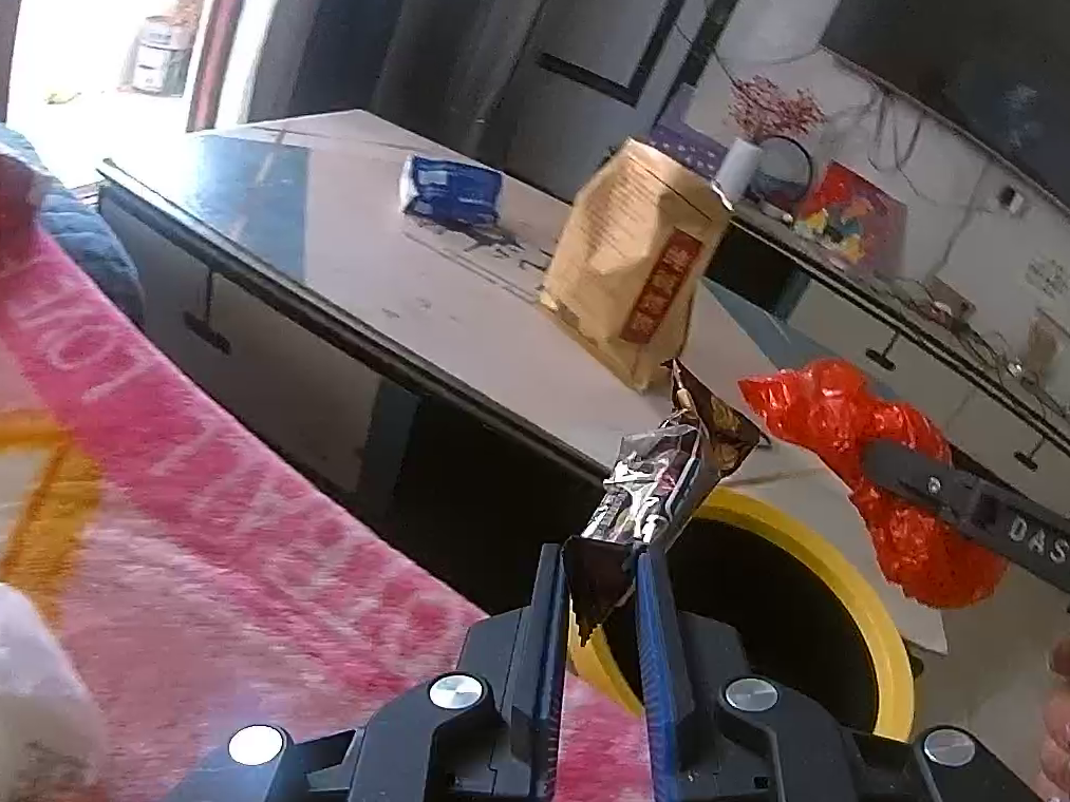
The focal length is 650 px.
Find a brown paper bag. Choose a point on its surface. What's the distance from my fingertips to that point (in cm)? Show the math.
Where the fingertips would meet: at (604, 578), depth ≈ 13.1 cm
Brown paper bag: at (645, 227), depth ≈ 70.4 cm
Forward = object depth - fingertip depth = 70.4 - 13.1 = 57.3 cm
Right of the fingertips ≈ 4.5 cm
Down from the fingertips ≈ -23.7 cm
Straight-line distance = √(forward² + right² + down²) = √(57.3² + 4.5² + (-23.7)²) = 62.2 cm
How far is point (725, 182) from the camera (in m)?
1.940
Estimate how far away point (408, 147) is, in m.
1.173
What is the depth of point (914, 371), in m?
1.856
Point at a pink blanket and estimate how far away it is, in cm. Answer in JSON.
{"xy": [146, 536], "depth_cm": 22.4}
